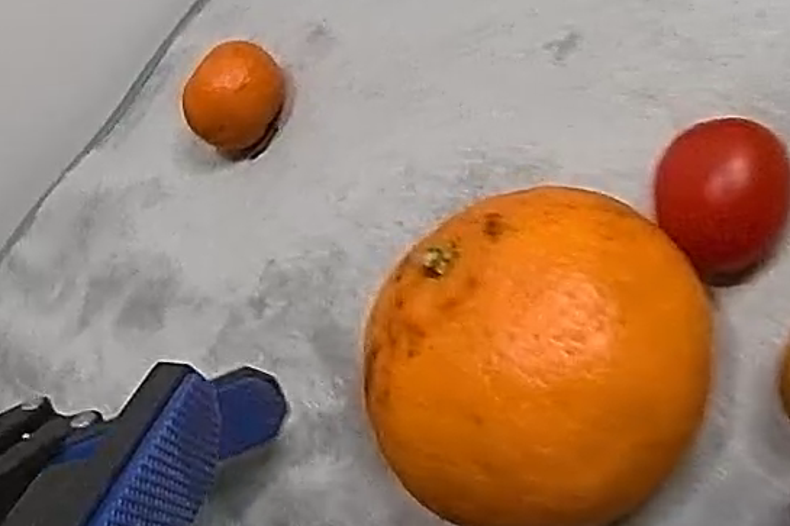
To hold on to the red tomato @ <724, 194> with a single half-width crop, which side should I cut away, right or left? left
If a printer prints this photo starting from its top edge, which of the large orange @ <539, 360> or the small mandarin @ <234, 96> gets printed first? the small mandarin
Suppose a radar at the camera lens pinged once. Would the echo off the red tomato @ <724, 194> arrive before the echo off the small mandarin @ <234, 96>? yes
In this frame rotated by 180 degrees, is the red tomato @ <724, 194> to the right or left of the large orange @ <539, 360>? left
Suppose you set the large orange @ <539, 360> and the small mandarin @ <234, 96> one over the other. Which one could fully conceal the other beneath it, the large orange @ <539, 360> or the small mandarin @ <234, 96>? the large orange
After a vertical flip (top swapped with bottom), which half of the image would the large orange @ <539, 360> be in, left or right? right
